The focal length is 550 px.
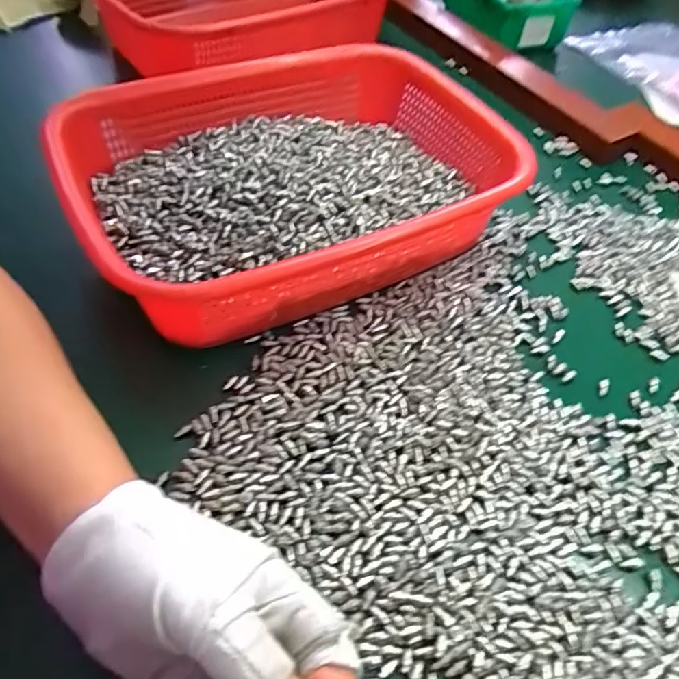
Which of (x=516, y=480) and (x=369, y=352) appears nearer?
(x=516, y=480)

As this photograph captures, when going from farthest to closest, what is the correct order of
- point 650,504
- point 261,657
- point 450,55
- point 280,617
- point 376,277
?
point 450,55 > point 376,277 > point 650,504 > point 280,617 > point 261,657

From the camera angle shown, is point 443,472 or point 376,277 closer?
point 443,472

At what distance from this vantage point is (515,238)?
1.369ft

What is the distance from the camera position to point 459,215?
323mm

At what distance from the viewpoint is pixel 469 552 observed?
0.266 m

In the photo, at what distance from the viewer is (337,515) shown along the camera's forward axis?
0.271m

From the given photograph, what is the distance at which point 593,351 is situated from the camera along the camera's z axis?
355mm

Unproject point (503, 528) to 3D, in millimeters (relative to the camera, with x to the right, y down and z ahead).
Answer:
(83, 95, 275)

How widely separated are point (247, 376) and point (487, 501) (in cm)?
14.8

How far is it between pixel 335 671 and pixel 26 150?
2.515 ft

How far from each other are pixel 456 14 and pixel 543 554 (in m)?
0.670

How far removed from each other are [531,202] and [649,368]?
0.170 m

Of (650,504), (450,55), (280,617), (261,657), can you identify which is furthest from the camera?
(450,55)

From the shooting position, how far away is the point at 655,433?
0.317 m

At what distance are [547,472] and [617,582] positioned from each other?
5.9 centimetres

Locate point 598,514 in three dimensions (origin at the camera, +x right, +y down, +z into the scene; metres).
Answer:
(0.135, 0.091, 0.284)

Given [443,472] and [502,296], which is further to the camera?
[502,296]

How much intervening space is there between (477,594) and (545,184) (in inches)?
13.45

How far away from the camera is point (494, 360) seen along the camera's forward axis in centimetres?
34.0

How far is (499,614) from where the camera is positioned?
248 mm

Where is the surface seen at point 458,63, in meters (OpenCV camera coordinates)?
(0.128, -0.297, 0.590)

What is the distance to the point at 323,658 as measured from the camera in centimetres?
19.2
